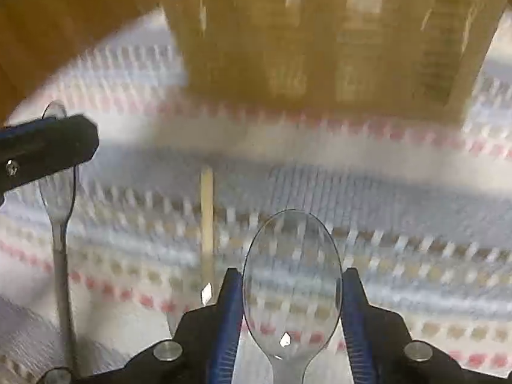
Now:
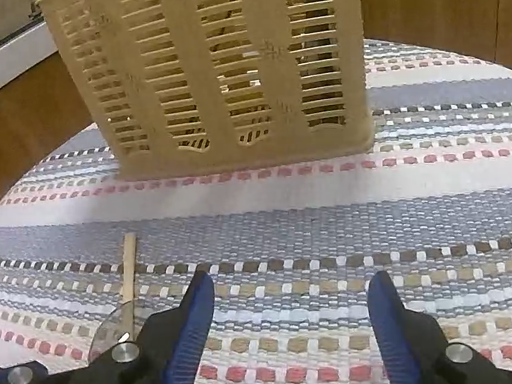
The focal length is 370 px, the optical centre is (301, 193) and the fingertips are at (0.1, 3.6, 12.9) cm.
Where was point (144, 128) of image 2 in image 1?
[233, 53]
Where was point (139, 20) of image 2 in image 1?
out of view
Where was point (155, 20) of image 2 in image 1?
out of view
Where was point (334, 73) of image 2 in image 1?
[460, 52]
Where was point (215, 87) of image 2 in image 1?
[332, 32]
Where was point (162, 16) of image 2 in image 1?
out of view
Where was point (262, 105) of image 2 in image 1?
[375, 62]
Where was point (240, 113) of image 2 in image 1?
[350, 65]
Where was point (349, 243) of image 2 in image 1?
[436, 229]
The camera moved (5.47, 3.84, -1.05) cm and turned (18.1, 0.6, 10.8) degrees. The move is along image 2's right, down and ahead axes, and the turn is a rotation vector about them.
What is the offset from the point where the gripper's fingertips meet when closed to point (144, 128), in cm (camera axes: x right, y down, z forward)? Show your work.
Same point in image 1: (233, 53)
Lens distortion: too large to triangulate
Depth by eye: about 23.2 cm
Right of the camera: about -10.6 cm
Down from the camera: about -4.4 cm
From the fingertips = (right, down, depth) - fingertips = (-10.6, -4.4, 23.2) - (0.1, 3.6, 12.9) = (-10.7, -8.0, 10.3) cm
If I closed now, would that point be between the fingertips? no
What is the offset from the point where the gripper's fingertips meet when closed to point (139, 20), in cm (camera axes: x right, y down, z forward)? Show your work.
Same point in image 1: out of view, so can't triangulate
Depth by eye: about 17.8 cm
Right of the camera: about -9.1 cm
Down from the camera: about -9.8 cm
From the fingertips = (right, down, depth) - fingertips = (-9.1, -9.8, 17.8) - (0.1, 3.6, 12.9) = (-9.2, -13.4, 4.9) cm
If I closed now, would that point be between the fingertips? no
